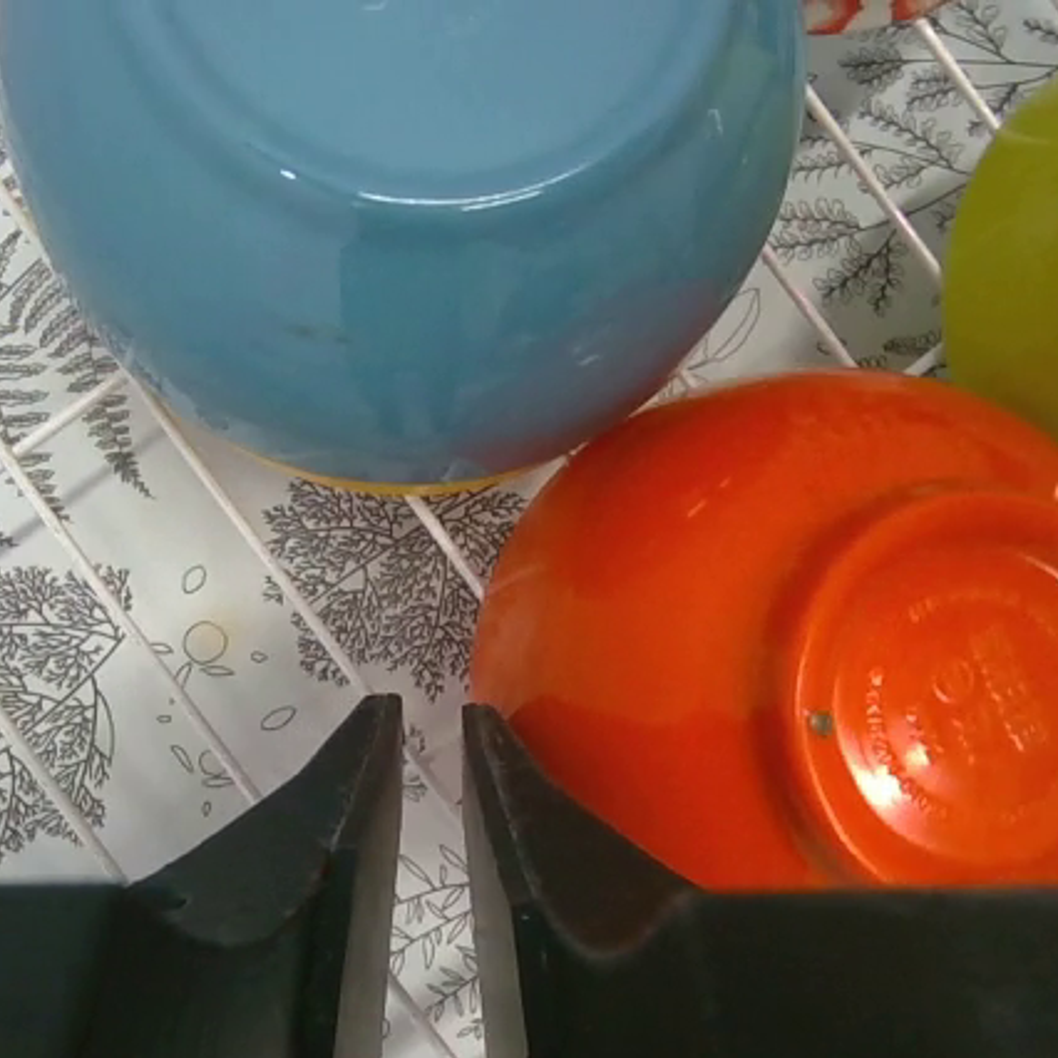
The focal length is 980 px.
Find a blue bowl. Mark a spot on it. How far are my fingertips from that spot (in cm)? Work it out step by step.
Where the fingertips would meet: pixel (430, 723), depth ≈ 14.9 cm
Blue bowl: pixel (401, 242), depth ≈ 11.1 cm
Ahead = object depth - fingertip depth = 11.1 - 14.9 = -3.8 cm
Right of the fingertips ≈ -0.3 cm
Down from the fingertips ≈ -5.9 cm
Straight-line distance = √(ahead² + right² + down²) = √((-3.8)² + (-0.3)² + (-5.9)²) = 7.0 cm
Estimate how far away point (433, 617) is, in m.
0.213
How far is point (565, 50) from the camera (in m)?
0.109
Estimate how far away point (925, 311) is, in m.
0.226
